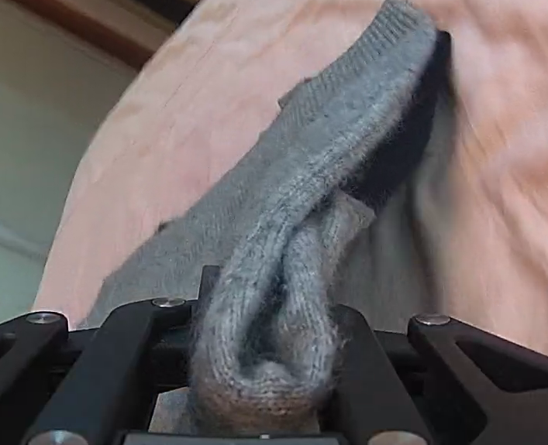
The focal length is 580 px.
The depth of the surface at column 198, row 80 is 46.9 centimetres.
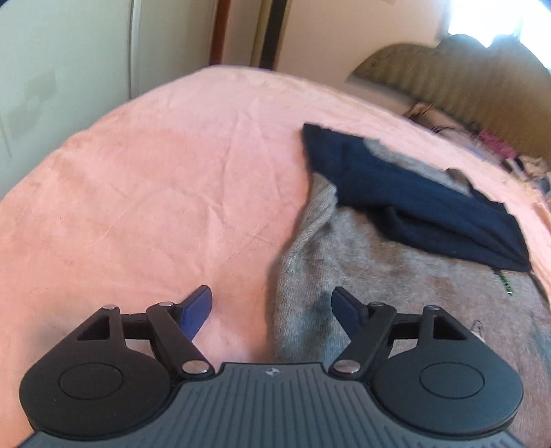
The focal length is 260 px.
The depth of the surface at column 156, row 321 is 7.7 centimetres.
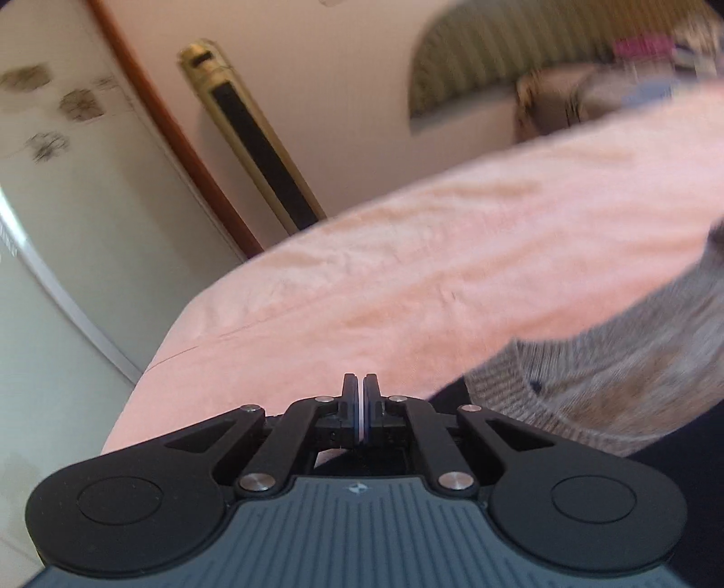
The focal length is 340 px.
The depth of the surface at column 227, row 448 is 6.6 centimetres.
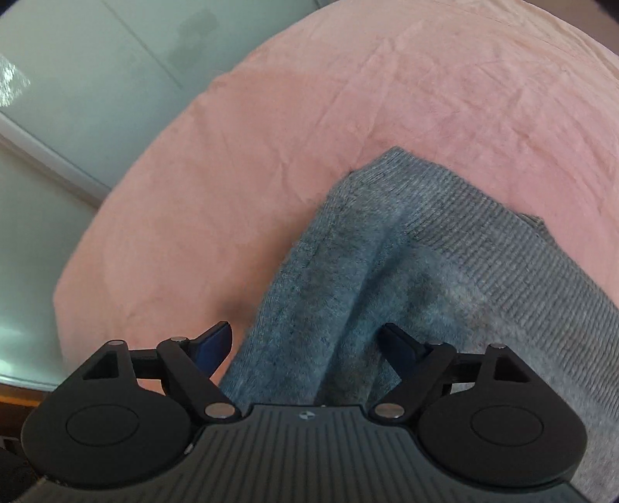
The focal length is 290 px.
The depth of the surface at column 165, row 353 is 7.9 centimetres.
